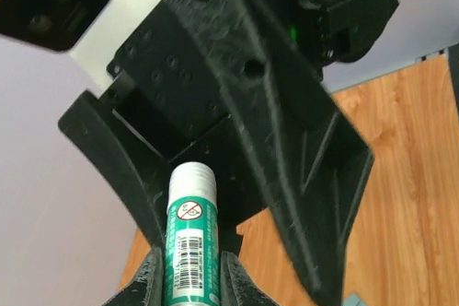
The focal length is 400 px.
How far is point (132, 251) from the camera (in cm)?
96.3
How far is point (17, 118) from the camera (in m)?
0.80
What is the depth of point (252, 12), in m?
0.14
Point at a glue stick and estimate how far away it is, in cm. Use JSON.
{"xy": [189, 300], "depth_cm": 9.7}
